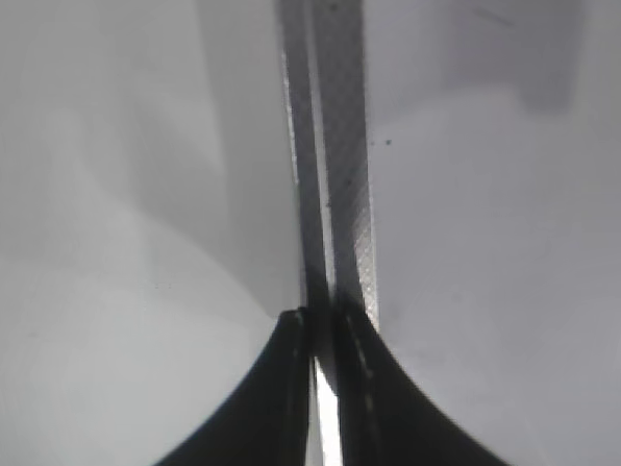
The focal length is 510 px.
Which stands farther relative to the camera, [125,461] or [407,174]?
[125,461]

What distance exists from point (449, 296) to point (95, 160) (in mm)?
86

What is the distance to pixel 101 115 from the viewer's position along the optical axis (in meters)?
0.109

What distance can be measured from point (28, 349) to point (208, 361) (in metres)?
0.043

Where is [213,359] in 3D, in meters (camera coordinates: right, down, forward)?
(-0.025, 0.032, 0.131)

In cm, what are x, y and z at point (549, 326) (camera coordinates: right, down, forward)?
(6.0, 2.3, 13.0)

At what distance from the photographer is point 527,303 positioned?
0.126 metres

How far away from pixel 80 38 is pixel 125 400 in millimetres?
88

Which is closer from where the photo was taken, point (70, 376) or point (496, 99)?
point (496, 99)

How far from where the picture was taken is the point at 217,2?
0.330 ft

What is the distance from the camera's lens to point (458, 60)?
0.104 metres

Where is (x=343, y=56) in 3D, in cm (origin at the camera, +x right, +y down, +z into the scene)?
(0.7, -3.5, 10.1)

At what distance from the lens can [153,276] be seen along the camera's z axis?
123mm

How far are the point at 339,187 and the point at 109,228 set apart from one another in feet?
0.174

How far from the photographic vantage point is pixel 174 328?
0.128 meters

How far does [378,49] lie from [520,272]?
0.062m

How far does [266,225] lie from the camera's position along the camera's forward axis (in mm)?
116

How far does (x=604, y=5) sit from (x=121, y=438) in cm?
15.4

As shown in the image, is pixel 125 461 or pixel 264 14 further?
pixel 125 461

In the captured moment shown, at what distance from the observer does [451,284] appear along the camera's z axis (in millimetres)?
122

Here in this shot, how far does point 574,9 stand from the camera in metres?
0.105
